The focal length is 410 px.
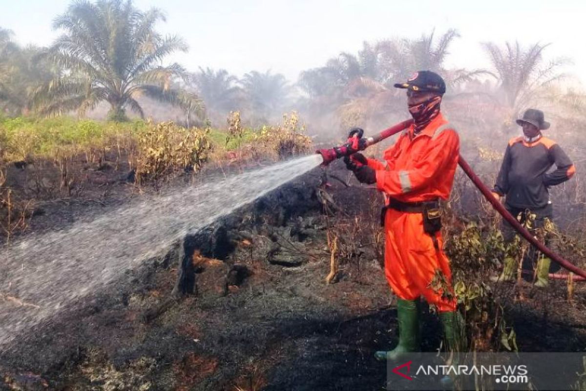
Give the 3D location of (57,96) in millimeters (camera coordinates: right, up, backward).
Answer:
(-7920, 3331, -13930)

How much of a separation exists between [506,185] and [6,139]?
8.82 m

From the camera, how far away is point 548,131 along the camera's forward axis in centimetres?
1448

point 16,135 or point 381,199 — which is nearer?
point 381,199

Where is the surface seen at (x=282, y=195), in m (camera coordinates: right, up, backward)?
(-0.17, 0.00, -6.50)

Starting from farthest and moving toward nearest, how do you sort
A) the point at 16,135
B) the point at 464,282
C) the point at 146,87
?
the point at 146,87 → the point at 16,135 → the point at 464,282

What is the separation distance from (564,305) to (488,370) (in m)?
1.77

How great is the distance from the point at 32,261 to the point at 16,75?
18325mm

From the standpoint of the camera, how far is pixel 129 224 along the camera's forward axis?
5.89 metres

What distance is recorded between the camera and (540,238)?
393 centimetres

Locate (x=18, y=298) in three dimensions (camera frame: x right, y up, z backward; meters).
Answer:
(-2.52, -0.95, -3.80)

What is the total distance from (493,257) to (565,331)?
1276 mm

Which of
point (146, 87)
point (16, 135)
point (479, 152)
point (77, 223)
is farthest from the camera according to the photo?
point (146, 87)

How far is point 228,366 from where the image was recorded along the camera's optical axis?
2.84 metres

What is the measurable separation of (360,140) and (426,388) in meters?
1.57

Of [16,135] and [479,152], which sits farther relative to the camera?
[479,152]

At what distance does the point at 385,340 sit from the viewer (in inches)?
123

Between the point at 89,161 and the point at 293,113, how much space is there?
4438mm

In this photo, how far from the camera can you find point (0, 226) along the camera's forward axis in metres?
5.43

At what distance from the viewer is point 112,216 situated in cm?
610

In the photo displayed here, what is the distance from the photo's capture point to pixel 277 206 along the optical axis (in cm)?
614

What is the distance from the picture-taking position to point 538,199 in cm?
405

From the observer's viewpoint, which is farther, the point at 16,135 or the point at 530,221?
the point at 16,135
